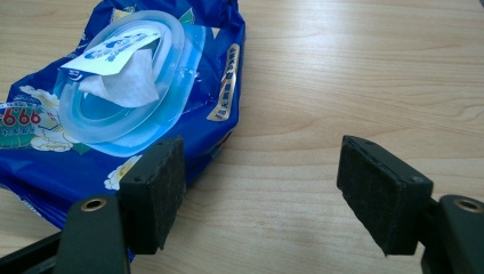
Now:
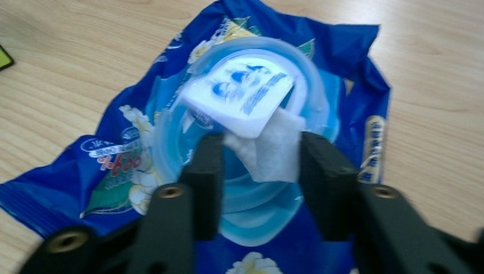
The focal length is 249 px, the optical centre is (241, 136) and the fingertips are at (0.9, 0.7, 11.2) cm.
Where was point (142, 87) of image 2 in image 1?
[45, 74]
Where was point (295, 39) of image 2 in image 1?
[175, 11]
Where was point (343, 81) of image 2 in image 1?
[210, 29]
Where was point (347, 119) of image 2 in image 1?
[214, 53]
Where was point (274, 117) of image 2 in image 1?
[131, 57]
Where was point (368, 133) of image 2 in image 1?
[228, 57]
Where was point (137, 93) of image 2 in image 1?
[40, 78]
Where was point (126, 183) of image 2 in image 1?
[27, 134]
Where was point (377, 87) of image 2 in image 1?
[235, 25]
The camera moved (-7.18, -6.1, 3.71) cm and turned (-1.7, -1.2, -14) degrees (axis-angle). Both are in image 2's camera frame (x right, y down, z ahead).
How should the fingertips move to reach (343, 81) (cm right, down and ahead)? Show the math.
Match in image 1: (210, 29)
Lens distortion: small
Corrected for the turn = (210, 29) rotated by (1.7, 1.2, 14) degrees = (243, 17)
Shift in x = 243 - 343 = -100 px
Pixels from centre = 243 - 241 = 2 px
Depth = (focal length * move right - pixels from centre * move ahead) / shift = (249 * (-7.18) - 2 * 3.71) / (-100) = (-1787.82 - 7.42) / (-100) = -1795.24 / (-100) = 18.0 cm
Right of the camera = (x - centre x) * depth / focal length = (343 - 241) * 18.0 / 249 = 7.4 cm
Down from the camera = (y - centre y) * depth / focal length = (81 - 136) * 18.0 / 249 = -4.0 cm
Offset = (right, down, depth) - fingertips = (7.4, -4.0, 18.0) - (0.9, 0.7, 11.2) = (6.5, -4.7, 6.8) cm
Would closing now pinch that exact spot? no
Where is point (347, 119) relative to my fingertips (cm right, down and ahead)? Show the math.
Match in image 1: (214, 53)
Lens distortion: small
Corrected for the turn = (214, 53) rotated by (1.7, 1.2, 14) degrees = (241, 41)
Shift in x = 241 - 347 = -106 px
Pixels from centre = 241 - 241 = 0 px
Depth = (focal length * move right - pixels from centre * move ahead) / shift = (249 * (-7.18) - 0 * 3.71) / (-106) = (-1787.82 - 0) / (-106) = -1787.82 / (-106) = 16.9 cm
Right of the camera = (x - centre x) * depth / focal length = (347 - 241) * 16.9 / 249 = 7.2 cm
Down from the camera = (y - centre y) * depth / focal length = (119 - 136) * 16.9 / 249 = -1.2 cm
Offset = (right, down, depth) - fingertips = (7.2, -1.2, 16.9) - (0.9, 0.7, 11.2) = (6.3, -1.9, 5.7) cm
Would closing now pinch that exact spot? no
